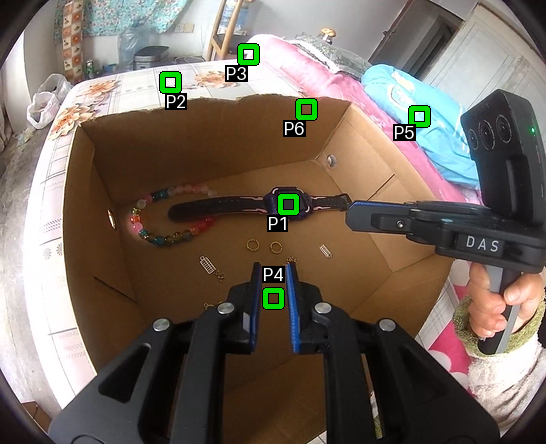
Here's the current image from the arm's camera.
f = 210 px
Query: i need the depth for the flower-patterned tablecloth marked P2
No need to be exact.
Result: 13 inches
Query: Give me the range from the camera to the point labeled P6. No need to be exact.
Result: 8 inches
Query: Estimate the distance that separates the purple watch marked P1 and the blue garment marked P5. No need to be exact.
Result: 23 inches
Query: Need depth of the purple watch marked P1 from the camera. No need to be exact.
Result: 9 inches
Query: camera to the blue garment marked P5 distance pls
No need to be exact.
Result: 19 inches
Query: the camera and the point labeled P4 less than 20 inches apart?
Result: yes
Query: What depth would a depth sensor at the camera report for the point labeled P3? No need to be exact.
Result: 25 inches
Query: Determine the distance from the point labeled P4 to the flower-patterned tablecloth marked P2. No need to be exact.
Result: 18 inches
